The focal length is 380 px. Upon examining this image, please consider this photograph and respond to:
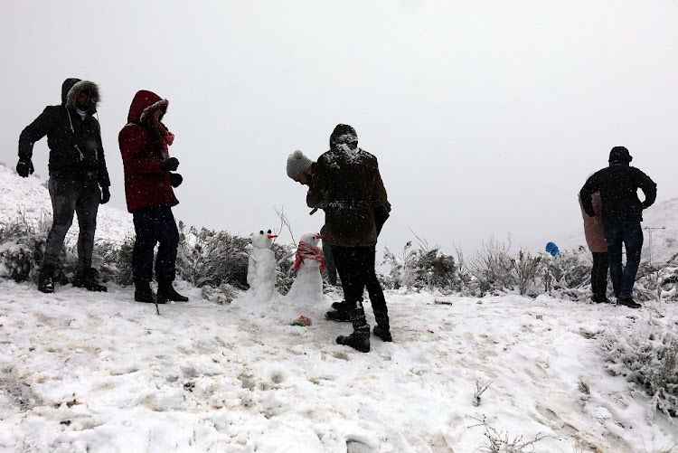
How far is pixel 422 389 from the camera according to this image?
281 cm

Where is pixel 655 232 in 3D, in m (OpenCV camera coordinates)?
(12.28, 0.25, 14.57)

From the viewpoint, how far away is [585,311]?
5004mm

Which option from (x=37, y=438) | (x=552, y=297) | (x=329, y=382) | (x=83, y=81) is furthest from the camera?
(x=552, y=297)

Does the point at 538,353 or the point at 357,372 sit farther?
the point at 538,353

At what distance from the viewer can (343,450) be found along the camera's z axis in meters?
2.03

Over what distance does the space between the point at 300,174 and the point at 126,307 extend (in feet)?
7.46

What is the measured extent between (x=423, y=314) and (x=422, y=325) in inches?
21.4

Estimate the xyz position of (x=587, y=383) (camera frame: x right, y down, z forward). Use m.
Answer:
(2.09, 1.32, 3.16)

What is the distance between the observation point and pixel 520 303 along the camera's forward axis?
5.75 meters

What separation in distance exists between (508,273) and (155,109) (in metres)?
6.14

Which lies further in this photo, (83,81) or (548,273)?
(548,273)

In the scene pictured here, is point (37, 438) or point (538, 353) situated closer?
point (37, 438)

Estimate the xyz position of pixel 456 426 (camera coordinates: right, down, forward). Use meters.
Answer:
(0.75, 1.29, 2.42)

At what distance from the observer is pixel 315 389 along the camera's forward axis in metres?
2.59

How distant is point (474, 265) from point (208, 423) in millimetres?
6323

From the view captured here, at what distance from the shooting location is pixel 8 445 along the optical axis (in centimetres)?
167

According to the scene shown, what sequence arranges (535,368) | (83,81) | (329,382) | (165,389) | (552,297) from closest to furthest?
(165,389) < (329,382) < (535,368) < (83,81) < (552,297)

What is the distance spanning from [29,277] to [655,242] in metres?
18.2

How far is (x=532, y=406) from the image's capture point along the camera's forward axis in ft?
9.12

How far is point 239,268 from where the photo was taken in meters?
5.72

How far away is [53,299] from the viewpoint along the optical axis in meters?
3.55

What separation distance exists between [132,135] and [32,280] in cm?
195
